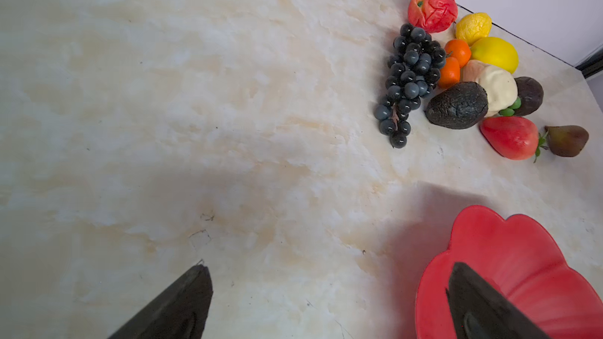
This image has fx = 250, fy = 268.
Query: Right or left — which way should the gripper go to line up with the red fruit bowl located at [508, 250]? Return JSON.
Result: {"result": "right"}
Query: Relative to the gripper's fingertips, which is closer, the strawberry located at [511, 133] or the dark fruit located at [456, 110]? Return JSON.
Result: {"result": "dark fruit"}
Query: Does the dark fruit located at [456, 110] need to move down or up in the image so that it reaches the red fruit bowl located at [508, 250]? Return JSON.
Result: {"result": "down"}
